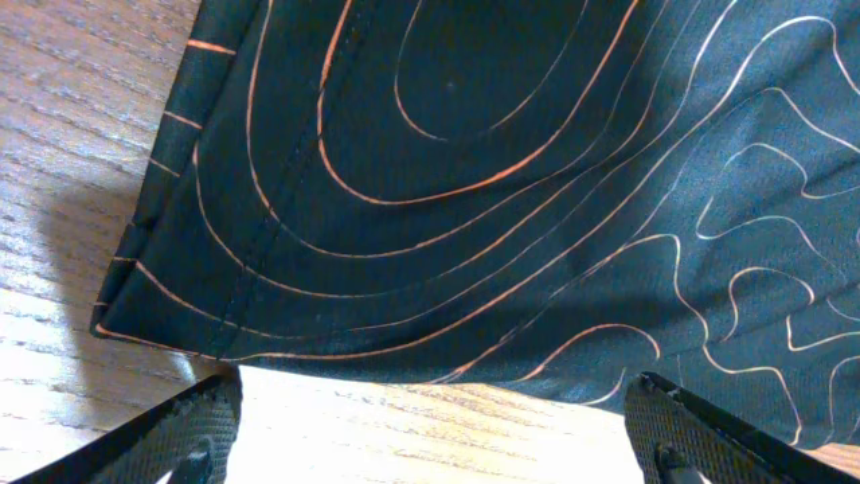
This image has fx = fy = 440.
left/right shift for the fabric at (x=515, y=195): Right 2.1 cm.
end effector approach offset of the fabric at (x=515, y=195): 3.1 cm.
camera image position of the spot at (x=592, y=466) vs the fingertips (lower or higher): Lower.
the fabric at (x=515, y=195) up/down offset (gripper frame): Up 3.5 cm.
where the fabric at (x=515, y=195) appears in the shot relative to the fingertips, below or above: Above.
